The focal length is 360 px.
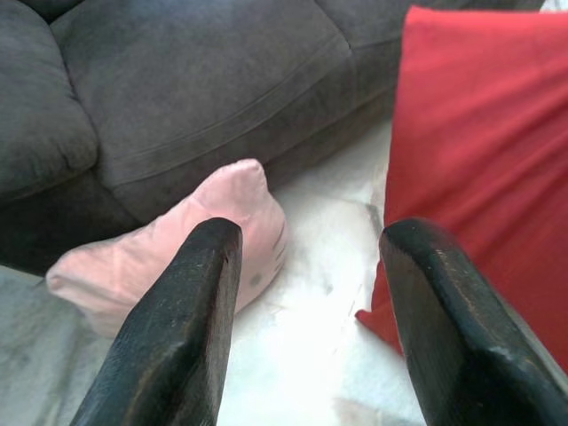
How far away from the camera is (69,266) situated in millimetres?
534

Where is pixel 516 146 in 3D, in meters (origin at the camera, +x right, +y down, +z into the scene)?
(0.220, -0.061, 0.347)

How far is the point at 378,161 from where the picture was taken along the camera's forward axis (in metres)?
0.906

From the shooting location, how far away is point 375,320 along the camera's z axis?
0.667 meters

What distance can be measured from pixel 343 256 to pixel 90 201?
0.504m

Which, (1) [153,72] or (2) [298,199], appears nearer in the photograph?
(1) [153,72]

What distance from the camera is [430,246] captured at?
0.263ft

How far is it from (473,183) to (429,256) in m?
0.348

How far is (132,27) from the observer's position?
0.630m

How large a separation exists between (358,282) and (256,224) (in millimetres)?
273

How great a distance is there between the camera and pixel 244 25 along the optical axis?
1.939 feet

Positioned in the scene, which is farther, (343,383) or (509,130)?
(343,383)

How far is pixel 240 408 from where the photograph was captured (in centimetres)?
67.8

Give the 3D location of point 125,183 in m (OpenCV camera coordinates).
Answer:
(-0.244, -0.040, 0.542)

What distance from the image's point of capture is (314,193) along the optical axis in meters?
0.888

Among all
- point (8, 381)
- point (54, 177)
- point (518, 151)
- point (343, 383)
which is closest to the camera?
point (518, 151)

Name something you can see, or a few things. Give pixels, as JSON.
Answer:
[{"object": "pink pillow", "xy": [168, 253]}]

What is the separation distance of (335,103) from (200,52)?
256 mm
